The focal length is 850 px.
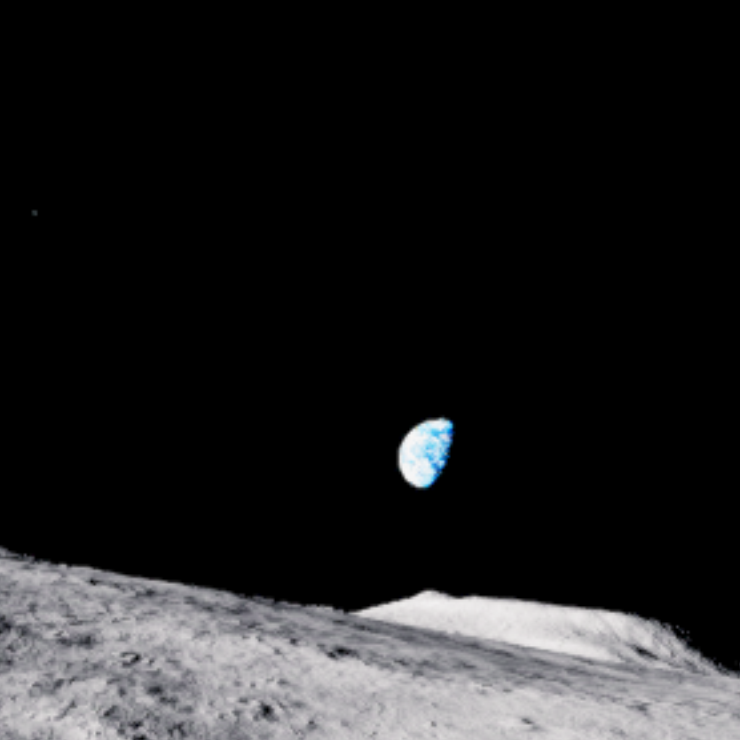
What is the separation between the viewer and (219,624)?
161 feet

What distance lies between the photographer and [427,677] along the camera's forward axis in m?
36.4

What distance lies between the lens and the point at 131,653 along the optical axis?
1220 inches

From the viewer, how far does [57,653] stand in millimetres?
28300

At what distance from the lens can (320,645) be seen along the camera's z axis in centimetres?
4564

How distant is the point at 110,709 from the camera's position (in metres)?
21.6

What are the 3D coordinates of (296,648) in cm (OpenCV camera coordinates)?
(-380, 1432, 4201)

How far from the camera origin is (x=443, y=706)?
2853 centimetres

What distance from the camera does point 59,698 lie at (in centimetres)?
2179

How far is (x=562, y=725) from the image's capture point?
27.3 metres
